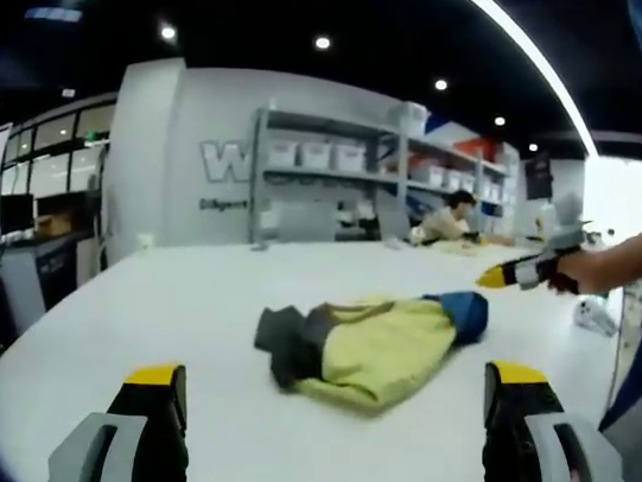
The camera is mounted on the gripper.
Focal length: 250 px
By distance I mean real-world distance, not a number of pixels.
(1) Straight-line distance, the point at [450, 121] to the point at [402, 171]?
Solution: about 2.34 meters
(2) Straight-line distance, the point at [417, 310] to the point at [291, 163]?
Solution: about 2.10 meters
(3) Straight-line distance, the point at [150, 139] to the point at [304, 418]?
Solution: about 2.73 meters
